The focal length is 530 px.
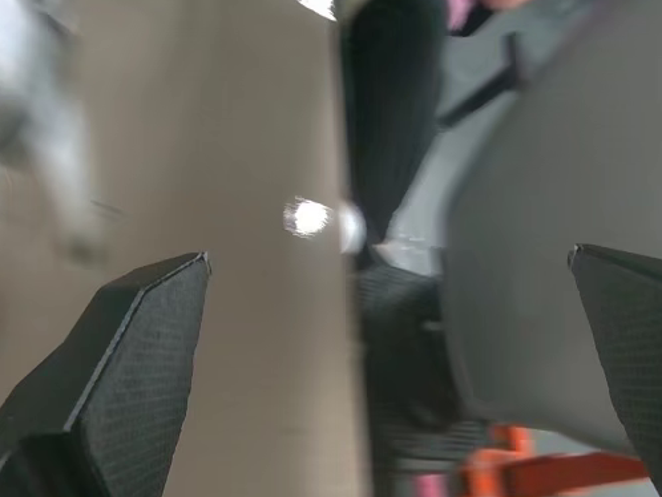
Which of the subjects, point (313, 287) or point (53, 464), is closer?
point (53, 464)

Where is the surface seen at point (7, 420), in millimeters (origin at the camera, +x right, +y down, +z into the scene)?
(-36, 19, 58)

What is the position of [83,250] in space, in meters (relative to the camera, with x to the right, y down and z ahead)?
(-0.070, 0.000, 0.150)

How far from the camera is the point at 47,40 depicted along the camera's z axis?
6.89 inches

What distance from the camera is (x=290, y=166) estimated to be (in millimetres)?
220

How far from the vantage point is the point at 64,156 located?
0.16 metres

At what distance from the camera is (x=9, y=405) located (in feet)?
0.20

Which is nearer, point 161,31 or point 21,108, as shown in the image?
point 21,108

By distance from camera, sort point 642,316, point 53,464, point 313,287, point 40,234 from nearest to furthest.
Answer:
point 53,464, point 642,316, point 40,234, point 313,287

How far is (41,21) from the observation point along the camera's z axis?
0.581ft

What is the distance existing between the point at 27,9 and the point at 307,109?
0.377 feet

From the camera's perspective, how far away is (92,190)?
16.0 cm

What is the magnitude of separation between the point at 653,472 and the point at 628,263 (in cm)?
3.2

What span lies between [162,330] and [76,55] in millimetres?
140

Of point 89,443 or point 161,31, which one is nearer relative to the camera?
point 89,443

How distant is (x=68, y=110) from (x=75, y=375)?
132 millimetres

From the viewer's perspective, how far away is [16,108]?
15.8cm

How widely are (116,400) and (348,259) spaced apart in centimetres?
15.7

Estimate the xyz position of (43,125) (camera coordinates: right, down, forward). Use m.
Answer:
(-0.087, -0.037, 0.161)

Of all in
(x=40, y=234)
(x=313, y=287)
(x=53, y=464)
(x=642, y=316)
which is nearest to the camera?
(x=53, y=464)

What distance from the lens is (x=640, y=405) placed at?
0.264 ft

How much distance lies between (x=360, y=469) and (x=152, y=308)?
0.12 meters

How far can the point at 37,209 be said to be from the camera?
0.15 metres
